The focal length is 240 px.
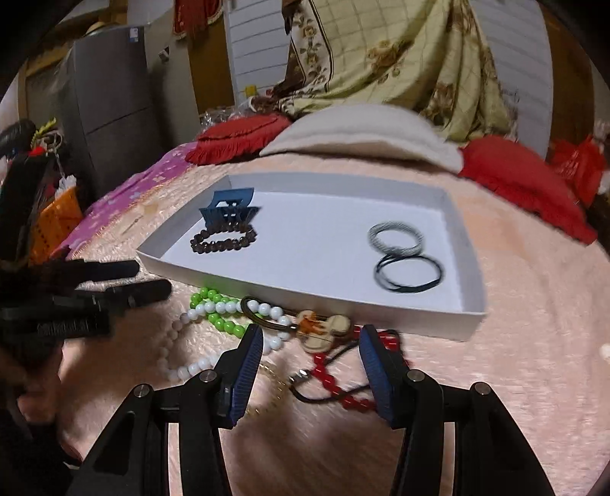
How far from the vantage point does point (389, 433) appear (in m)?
0.107

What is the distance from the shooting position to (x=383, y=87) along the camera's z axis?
0.672 m

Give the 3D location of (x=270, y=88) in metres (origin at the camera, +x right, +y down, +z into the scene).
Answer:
(-0.200, -1.003, 0.995)

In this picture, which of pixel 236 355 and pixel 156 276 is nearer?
pixel 236 355

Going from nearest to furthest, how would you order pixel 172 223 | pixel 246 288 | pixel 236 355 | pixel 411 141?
1. pixel 236 355
2. pixel 246 288
3. pixel 172 223
4. pixel 411 141

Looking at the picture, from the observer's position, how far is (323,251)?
22.9cm

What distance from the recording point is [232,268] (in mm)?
224

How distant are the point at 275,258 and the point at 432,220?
7.79 inches

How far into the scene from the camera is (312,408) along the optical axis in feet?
0.410

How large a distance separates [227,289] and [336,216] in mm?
158

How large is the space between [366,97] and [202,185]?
2.452ft

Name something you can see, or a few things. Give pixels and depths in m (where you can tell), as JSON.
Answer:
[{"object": "white box", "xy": [467, 324], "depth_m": 0.131}, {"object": "pink bedspread", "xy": [534, 305]}]

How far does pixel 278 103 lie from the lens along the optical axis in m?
0.870

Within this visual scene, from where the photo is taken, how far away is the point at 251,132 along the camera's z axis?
49.8 cm

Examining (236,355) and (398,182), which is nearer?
(236,355)

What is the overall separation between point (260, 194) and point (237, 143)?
25.9cm

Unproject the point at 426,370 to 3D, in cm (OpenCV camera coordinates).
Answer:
(8.0, 6.6, 13.3)

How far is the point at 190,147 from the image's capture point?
75.3 cm
